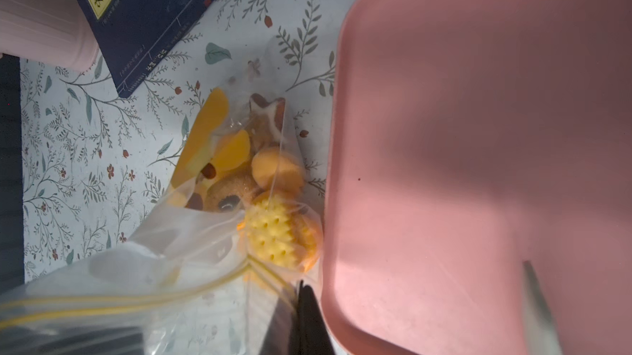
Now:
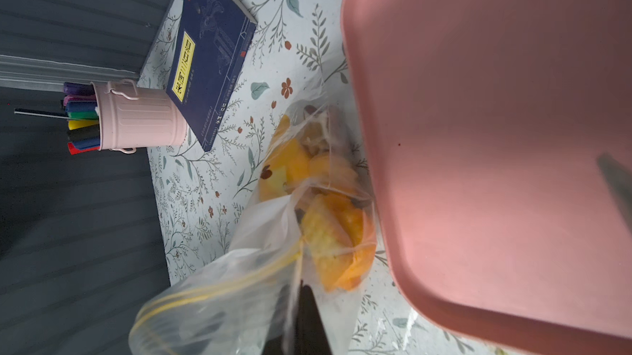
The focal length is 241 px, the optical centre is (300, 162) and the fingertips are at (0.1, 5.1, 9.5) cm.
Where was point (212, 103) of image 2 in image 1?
[146, 42]
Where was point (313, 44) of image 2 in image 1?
[299, 37]
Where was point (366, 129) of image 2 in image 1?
[333, 154]
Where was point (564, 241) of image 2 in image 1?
[464, 302]
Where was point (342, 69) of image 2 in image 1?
[324, 79]
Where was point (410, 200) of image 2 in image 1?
[353, 234]
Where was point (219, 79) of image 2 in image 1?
[165, 17]
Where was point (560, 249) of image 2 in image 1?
[459, 307]
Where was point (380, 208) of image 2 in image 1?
[326, 233]
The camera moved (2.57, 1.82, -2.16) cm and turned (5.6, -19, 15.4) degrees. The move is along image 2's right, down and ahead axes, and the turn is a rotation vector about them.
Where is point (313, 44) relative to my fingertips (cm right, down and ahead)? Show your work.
Same point in image 1: (299, 37)
Lens distortion: small
Corrected for the turn = (299, 37) rotated by (-5.6, 19, -15.4) degrees = (348, 56)
Disparity in x = 348 - 313 = 35 px
Pixels from centre = 348 - 300 = 48 px
Depth = (focal length · move right - pixels from centre · move ahead) / disparity = (241 · 2.57 - 48 · (-2.16)) / 35 = (619.37 - (-103.68)) / 35 = 723.05 / 35 = 20.7 cm
Right of the camera ≈ 1.2 cm
Down from the camera ≈ -9.5 cm
From the fingertips = (right, down, depth) - fingertips = (1.2, -9.5, 20.7) - (0.1, 5.1, 9.5) = (1.1, -14.6, 11.2) cm
Between the fingers? no
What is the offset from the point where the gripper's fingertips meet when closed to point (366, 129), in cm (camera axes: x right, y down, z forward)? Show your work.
Same point in image 1: (333, 154)
Lens distortion: small
Corrected for the turn = (333, 154) rotated by (-5.6, 19, -15.4) degrees = (420, 157)
Disparity in x = 420 - 366 = 54 px
Pixels from centre = 420 - 300 = 120 px
Depth = (focal length · move right - pixels from centre · move ahead) / disparity = (241 · 2.57 - 120 · (-2.16)) / 54 = (619.37 - (-259.2)) / 54 = 878.57 / 54 = 16.3 cm
Right of the camera = (x - centre x) · depth / focal length = (366 - 300) · 16.3 / 241 = 4.5 cm
Down from the camera = (y - centre y) · depth / focal length = (129 - 162) · 16.3 / 241 = -2.2 cm
From the fingertips = (right, down, depth) - fingertips = (4.5, -2.2, 16.3) - (0.1, 5.1, 9.5) = (4.4, -7.3, 6.8) cm
Between the fingers? no
